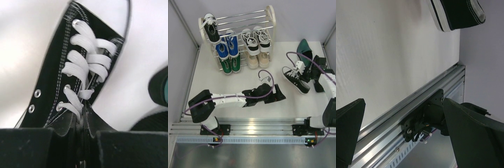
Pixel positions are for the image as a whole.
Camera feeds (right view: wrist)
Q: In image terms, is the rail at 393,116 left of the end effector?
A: yes
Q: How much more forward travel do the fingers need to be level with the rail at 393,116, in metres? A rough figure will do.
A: 0.07
